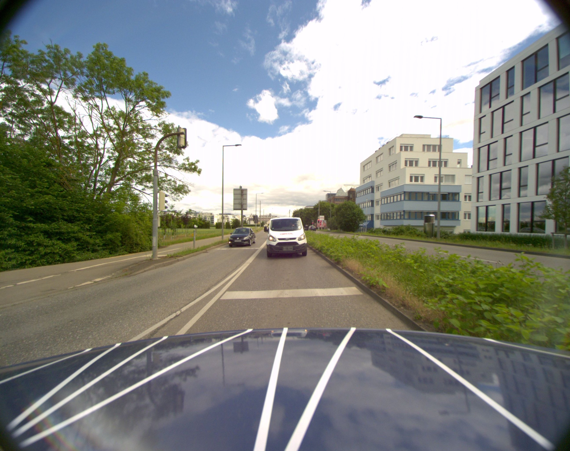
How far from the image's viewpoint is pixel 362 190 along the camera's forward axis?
58583mm

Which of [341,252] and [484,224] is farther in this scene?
[484,224]

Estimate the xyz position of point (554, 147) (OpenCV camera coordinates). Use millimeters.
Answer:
(23334, -6954, 17395)

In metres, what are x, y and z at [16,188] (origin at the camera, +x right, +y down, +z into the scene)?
(-10.60, -1.53, 7.88)

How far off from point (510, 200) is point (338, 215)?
2307 centimetres

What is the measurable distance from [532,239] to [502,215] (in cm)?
432

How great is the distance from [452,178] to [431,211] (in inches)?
313

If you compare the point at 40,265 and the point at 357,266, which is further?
the point at 40,265

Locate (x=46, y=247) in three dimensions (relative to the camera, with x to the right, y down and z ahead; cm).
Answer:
(-1035, 84, 863)

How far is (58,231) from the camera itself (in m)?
9.32

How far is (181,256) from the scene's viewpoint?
32.8 ft

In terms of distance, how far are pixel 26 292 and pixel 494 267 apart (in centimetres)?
1494

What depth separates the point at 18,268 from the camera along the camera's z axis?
26.6 ft

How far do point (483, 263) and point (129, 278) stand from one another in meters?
13.2

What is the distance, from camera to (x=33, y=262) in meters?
8.35

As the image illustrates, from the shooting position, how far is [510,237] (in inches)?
773

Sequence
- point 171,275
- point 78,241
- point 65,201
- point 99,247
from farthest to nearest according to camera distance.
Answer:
point 99,247, point 78,241, point 65,201, point 171,275

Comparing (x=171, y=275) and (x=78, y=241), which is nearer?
(x=171, y=275)

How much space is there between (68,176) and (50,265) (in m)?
4.14

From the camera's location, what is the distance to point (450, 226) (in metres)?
40.1

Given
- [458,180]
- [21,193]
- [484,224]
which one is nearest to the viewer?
[21,193]

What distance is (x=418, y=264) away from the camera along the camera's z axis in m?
4.97

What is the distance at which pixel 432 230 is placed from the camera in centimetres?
2969
